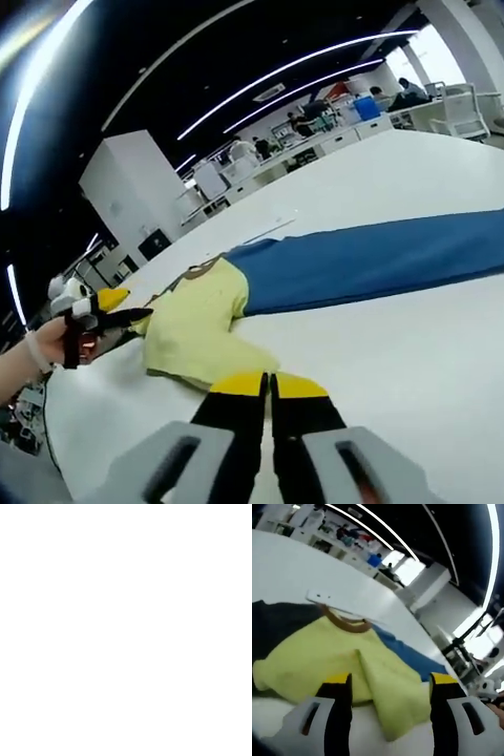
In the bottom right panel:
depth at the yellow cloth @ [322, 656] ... 14 cm
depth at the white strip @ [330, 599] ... 26 cm
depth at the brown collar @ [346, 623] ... 22 cm
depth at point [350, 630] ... 22 cm
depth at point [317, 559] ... 40 cm
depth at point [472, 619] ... 316 cm
